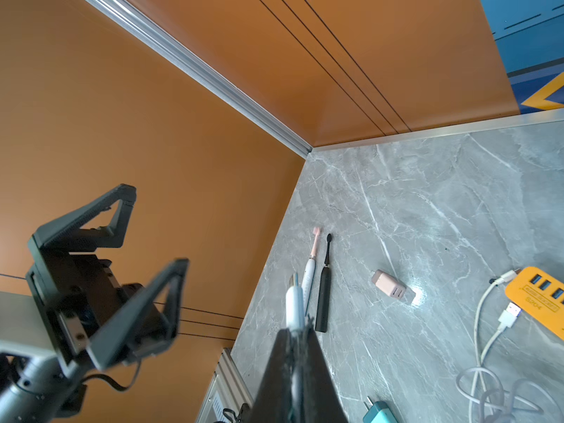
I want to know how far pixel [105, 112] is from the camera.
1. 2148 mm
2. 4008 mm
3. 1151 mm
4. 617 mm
4
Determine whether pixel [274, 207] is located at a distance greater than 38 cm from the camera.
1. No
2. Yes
2
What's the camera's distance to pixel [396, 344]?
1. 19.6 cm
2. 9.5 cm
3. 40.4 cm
3
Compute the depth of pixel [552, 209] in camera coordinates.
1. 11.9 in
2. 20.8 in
1
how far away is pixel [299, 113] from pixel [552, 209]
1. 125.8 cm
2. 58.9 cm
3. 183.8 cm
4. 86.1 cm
2
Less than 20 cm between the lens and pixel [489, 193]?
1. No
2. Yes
1
